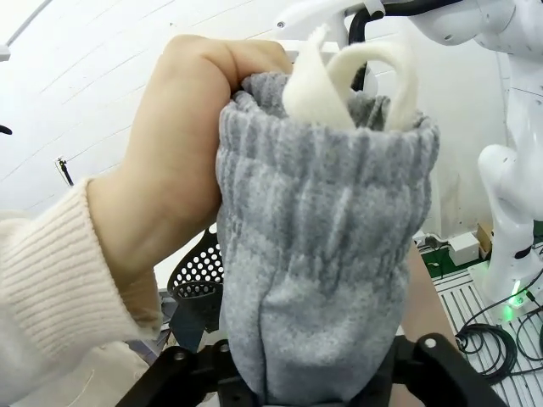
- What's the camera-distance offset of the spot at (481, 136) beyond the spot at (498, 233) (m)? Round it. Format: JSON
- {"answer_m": 0.9}
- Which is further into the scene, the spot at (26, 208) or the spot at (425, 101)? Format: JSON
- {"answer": "spot at (26, 208)"}
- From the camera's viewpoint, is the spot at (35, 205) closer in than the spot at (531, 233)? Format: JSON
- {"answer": false}
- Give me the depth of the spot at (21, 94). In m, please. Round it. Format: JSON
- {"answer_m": 1.7}
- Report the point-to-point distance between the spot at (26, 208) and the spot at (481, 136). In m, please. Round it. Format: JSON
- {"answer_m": 3.6}
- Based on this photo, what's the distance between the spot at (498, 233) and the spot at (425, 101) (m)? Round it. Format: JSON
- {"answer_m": 1.2}
